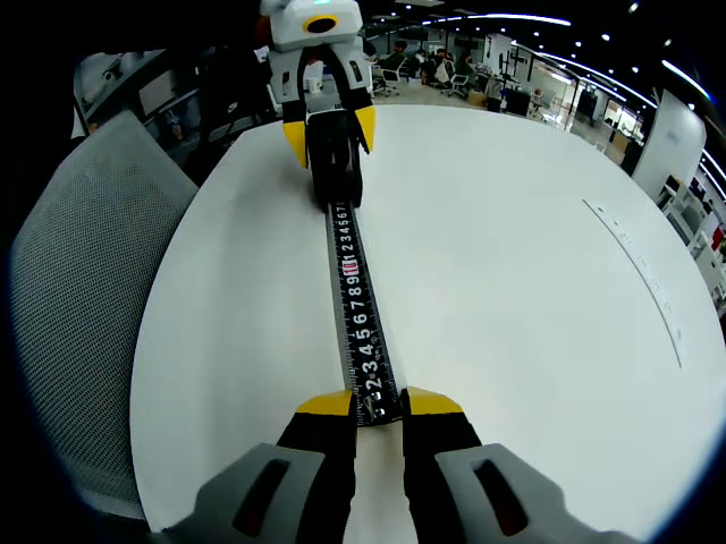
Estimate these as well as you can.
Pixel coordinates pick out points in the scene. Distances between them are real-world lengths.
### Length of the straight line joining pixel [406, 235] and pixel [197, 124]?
1416 millimetres

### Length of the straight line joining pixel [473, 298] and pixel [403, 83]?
5595 millimetres

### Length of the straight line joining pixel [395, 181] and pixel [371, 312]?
170 millimetres

